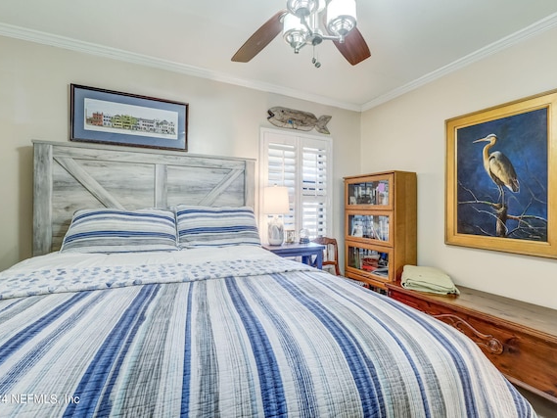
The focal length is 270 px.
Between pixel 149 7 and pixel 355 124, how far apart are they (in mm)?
2670

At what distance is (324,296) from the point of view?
107cm

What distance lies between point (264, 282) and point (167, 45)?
7.48 ft

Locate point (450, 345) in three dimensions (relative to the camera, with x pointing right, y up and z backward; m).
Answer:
(0.51, -0.40, -0.79)

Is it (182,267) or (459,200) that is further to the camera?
(459,200)

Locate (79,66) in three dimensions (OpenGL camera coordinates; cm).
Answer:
(-173, 125, -240)

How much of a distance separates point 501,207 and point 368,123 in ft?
6.30

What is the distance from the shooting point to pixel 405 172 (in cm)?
284

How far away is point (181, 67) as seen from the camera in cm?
270

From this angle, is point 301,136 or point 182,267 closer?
point 182,267

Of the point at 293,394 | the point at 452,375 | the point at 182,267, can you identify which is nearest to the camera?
the point at 293,394

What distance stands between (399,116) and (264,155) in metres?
1.65

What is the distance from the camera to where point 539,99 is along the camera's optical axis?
77.1 inches

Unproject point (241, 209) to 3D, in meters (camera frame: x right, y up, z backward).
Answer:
(-0.34, -0.01, -2.53)

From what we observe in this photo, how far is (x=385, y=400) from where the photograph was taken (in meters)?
0.64

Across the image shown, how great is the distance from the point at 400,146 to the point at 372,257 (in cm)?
134

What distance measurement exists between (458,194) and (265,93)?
89.8 inches

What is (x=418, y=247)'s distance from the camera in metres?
2.91

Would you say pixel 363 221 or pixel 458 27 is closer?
pixel 458 27

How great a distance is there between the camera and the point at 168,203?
2.60 meters

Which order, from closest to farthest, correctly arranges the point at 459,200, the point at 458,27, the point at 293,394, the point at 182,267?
the point at 293,394
the point at 182,267
the point at 458,27
the point at 459,200

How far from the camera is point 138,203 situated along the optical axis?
98.0 inches

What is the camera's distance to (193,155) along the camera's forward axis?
8.82 ft
